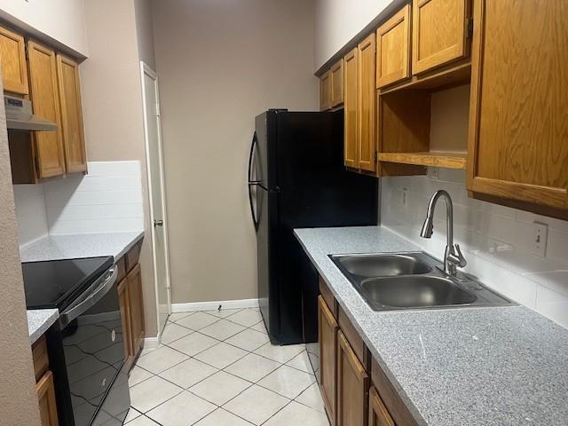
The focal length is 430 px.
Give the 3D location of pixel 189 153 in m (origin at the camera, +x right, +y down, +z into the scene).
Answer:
(-0.82, -0.51, 3.69)

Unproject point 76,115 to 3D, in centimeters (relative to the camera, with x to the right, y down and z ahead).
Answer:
(-137, -64, 282)

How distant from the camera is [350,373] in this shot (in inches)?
65.9

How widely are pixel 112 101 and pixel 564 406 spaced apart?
294 centimetres

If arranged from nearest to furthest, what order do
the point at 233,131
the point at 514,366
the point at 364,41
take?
the point at 514,366
the point at 364,41
the point at 233,131

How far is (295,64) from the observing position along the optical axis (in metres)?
3.69

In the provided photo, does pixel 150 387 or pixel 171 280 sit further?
pixel 171 280

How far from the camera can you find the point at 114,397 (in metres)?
2.21

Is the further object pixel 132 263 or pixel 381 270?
pixel 132 263

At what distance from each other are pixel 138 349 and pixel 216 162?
163cm

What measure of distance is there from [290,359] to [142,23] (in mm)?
2625

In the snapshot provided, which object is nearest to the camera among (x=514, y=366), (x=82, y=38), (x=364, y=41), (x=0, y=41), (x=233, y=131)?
(x=514, y=366)

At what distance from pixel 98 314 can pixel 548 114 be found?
78.1 inches

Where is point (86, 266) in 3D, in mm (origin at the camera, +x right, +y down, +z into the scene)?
(-1020, 277, 2207)

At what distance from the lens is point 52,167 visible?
8.01 ft

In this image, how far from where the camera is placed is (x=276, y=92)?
371cm

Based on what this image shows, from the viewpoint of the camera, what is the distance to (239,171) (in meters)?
3.75

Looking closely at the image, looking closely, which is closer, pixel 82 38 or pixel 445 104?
pixel 445 104

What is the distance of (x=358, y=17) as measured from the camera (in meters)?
2.31

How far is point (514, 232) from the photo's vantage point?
5.14ft

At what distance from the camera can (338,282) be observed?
1.84 m

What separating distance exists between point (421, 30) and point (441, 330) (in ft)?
3.65

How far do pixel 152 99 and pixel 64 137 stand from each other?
0.89m
